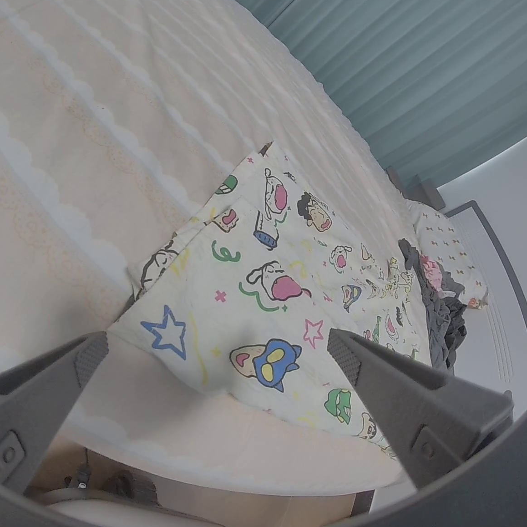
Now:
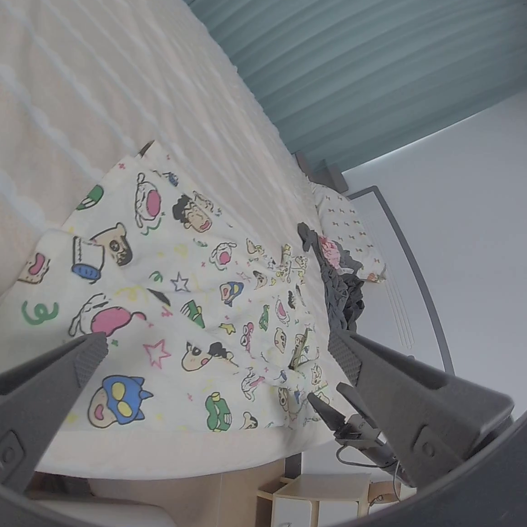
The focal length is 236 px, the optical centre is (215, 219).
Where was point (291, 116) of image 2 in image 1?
[379, 131]
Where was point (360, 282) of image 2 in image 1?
[462, 307]
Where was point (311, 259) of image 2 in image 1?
[414, 278]
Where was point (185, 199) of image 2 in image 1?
[307, 196]
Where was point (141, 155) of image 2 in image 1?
[263, 154]
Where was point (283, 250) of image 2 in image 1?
[389, 263]
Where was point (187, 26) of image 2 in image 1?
[272, 47]
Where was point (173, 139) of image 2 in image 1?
[284, 144]
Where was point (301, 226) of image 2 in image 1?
[402, 243]
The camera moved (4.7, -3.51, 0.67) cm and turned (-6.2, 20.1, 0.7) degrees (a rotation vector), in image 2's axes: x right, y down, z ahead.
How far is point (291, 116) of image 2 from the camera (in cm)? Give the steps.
In image 1: (379, 131)
Lens distortion: too large to triangulate
Estimated depth ~ 158.1 cm
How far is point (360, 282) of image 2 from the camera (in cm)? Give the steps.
In image 1: (462, 307)
Lens distortion: too large to triangulate
Estimated depth ~ 91.4 cm
